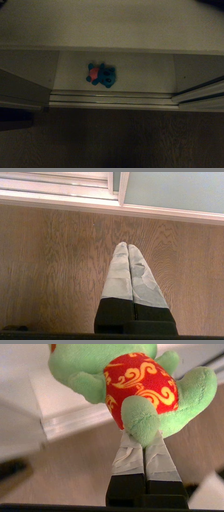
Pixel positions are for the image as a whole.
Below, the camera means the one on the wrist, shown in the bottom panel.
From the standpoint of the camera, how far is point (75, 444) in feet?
2.630

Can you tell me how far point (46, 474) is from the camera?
0.763 m

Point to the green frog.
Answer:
(186, 390)

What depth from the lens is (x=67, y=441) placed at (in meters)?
0.798

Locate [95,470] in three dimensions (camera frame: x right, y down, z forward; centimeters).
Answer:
(-8.4, 22.0, 80.1)

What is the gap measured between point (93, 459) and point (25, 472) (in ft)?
1.017

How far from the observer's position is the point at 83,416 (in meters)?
0.761

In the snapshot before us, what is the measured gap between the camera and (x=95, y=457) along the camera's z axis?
2.655 ft

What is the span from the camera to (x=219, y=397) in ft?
3.457

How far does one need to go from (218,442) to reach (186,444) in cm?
28.2

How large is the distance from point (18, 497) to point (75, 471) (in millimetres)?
270

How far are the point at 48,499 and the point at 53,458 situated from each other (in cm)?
19.1

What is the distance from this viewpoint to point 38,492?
0.747 meters

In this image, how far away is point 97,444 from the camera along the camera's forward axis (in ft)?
2.683

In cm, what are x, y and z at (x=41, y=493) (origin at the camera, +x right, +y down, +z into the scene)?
(-33.6, 31.2, 74.8)
